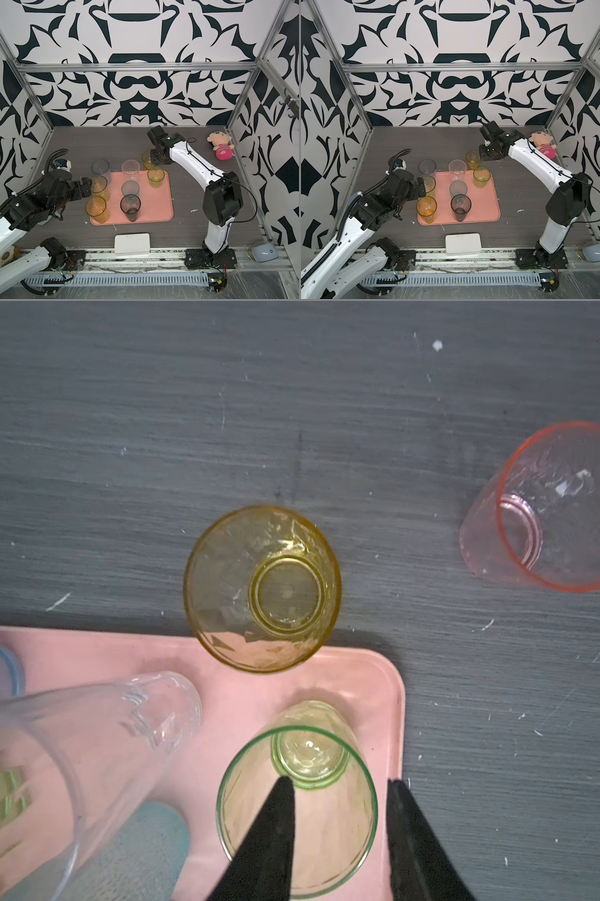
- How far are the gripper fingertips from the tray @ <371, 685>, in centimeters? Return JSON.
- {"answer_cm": 17.1}
